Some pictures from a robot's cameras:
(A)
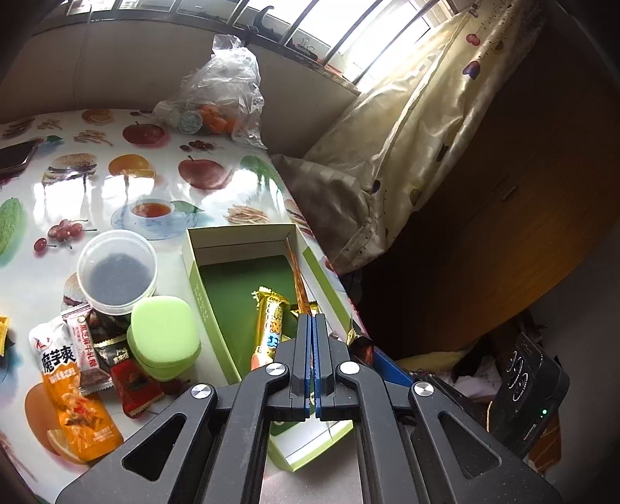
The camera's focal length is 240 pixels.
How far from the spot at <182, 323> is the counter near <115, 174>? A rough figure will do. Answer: My estimate is 25 centimetres.
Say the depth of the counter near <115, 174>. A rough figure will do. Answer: 23 centimetres from the camera.
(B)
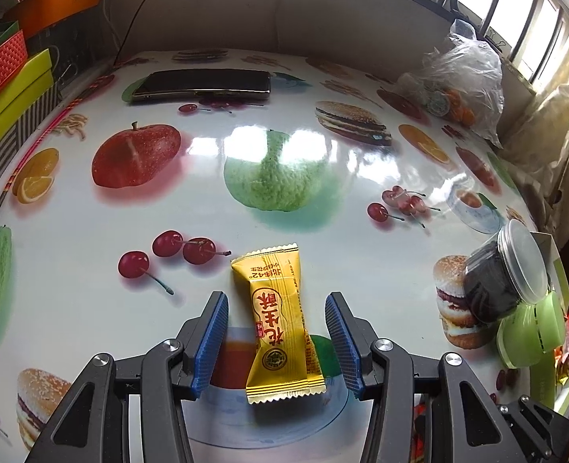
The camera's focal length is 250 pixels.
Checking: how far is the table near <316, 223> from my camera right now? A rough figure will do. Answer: Close to 16 centimetres.
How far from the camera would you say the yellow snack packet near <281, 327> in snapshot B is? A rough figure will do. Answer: It's 10 centimetres away.
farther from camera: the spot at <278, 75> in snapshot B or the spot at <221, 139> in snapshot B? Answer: It's the spot at <278, 75> in snapshot B.
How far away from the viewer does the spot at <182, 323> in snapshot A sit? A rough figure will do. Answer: The camera is 14 centimetres from the spot at <182, 323> in snapshot A.
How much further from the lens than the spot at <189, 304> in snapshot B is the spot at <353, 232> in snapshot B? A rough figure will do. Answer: Close to 5 centimetres.
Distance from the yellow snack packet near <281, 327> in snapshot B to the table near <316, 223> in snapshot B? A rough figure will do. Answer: Estimated: 8 centimetres.
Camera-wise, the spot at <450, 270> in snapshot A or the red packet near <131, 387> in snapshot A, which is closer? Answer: The red packet near <131, 387> in snapshot A, I think.
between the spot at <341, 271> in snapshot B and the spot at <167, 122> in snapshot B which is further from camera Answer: The spot at <167, 122> in snapshot B sits farther back.
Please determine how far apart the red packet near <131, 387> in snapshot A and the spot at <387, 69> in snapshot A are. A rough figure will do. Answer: Around 88 centimetres, point to point.
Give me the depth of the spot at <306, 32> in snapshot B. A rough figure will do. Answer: Approximately 34 centimetres.
